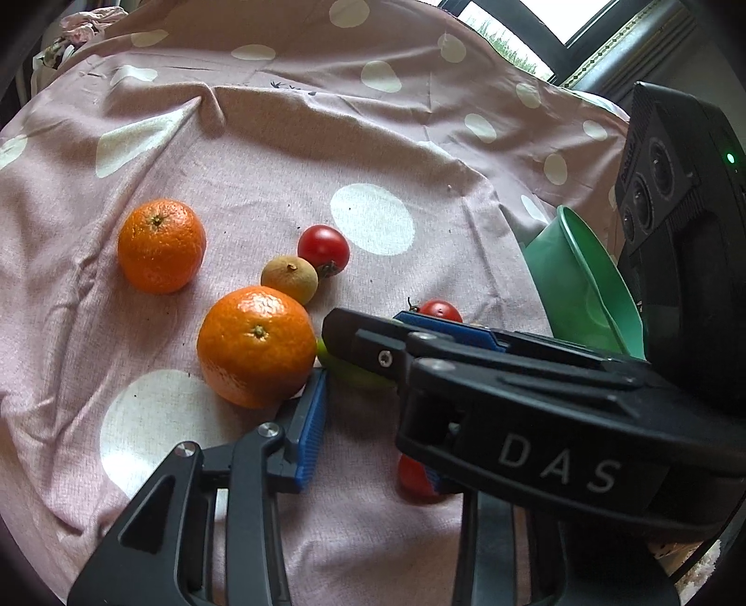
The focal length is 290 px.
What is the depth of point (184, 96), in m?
0.136
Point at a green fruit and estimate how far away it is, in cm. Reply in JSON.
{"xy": [353, 375], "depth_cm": 11.4}
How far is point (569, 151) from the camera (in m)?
0.447
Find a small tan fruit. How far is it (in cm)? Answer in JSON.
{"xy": [288, 274], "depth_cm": 12.2}
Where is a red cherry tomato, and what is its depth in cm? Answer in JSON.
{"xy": [322, 244], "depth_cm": 14.1}
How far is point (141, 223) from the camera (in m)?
0.085
